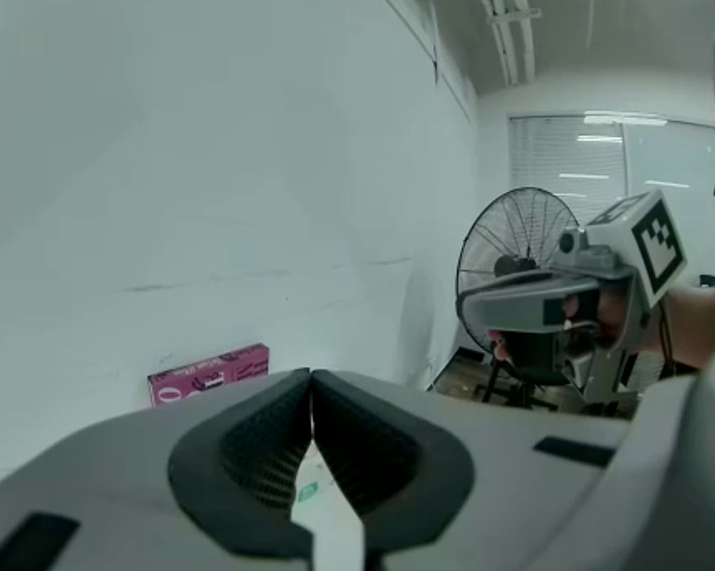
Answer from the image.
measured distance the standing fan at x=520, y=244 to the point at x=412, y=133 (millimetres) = 703
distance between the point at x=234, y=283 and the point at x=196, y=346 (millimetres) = 138
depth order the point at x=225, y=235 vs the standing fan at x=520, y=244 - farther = standing fan at x=520, y=244
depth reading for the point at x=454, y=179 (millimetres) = 1498
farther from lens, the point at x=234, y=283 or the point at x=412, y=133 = point at x=412, y=133
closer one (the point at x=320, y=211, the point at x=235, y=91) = point at x=235, y=91
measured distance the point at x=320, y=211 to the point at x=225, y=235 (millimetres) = 256
